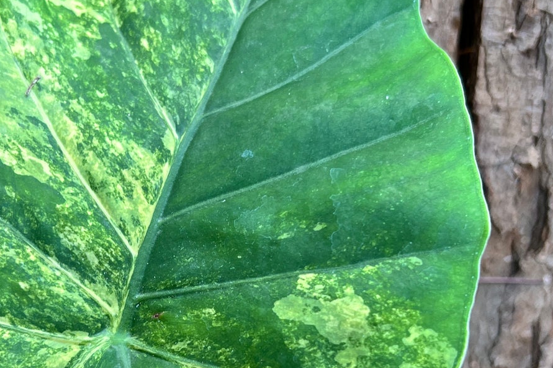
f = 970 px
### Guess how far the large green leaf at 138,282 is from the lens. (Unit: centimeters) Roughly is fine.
33

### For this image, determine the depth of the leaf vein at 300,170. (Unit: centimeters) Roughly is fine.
32

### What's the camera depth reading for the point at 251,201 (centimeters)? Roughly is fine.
33

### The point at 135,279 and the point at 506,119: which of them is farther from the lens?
point at 506,119

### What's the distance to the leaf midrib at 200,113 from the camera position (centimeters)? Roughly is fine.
32

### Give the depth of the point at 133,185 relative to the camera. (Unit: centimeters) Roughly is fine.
33

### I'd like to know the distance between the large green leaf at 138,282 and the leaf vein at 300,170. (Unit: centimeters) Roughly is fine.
7

